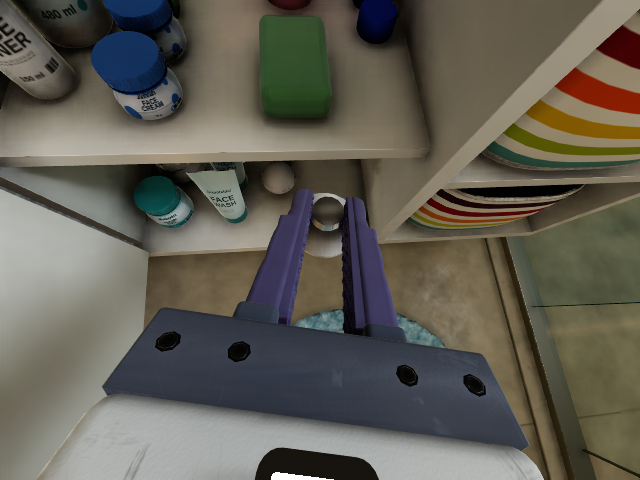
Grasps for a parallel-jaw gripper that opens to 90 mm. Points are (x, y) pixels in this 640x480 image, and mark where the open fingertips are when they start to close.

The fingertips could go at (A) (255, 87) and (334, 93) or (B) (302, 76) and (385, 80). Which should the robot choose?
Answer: A

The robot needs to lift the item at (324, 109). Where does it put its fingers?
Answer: [[252, 76], [336, 77]]

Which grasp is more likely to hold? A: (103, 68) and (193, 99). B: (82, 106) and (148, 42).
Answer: A

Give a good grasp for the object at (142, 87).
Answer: [[104, 105], [185, 70]]

